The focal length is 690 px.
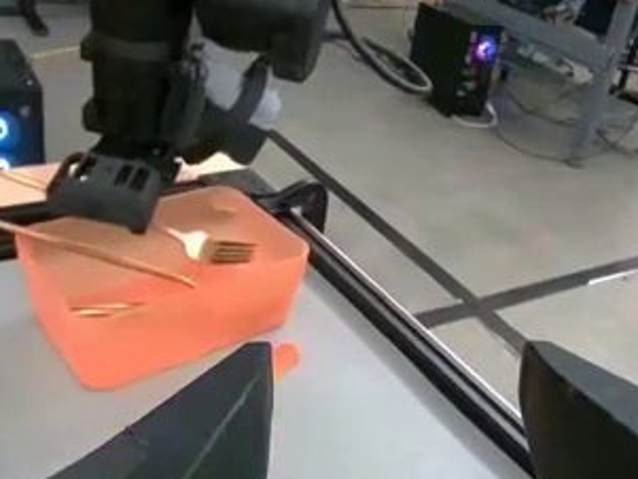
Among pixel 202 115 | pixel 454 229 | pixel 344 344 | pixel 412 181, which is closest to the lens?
pixel 202 115

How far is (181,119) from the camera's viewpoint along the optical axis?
0.410 metres

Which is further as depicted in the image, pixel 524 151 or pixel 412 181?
pixel 524 151

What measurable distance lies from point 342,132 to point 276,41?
2.811 m

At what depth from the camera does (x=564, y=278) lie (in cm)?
228.3

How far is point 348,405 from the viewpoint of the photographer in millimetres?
478

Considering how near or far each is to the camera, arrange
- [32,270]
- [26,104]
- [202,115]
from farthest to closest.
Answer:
1. [26,104]
2. [32,270]
3. [202,115]

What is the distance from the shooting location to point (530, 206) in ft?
8.948

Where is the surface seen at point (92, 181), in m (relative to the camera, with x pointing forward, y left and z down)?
(0.379, 0.122, -0.031)

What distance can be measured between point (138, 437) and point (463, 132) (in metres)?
3.396

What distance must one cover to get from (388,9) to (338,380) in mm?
4729

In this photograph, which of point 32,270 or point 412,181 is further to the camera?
point 412,181

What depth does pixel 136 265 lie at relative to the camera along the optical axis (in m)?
0.545

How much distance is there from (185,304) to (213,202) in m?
0.154

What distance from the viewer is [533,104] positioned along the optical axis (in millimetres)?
3574

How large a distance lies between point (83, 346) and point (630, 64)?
3389mm

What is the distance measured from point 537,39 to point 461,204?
1.127m

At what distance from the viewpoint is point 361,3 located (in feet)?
15.901

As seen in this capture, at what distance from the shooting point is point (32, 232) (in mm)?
504

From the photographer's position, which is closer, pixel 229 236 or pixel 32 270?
pixel 32 270

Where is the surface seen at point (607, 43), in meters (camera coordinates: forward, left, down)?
(3.018, -1.283, -0.871)

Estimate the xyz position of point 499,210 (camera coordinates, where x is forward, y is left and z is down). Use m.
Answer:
(2.655, -0.703, -0.111)

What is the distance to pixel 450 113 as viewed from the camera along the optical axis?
3.501 m
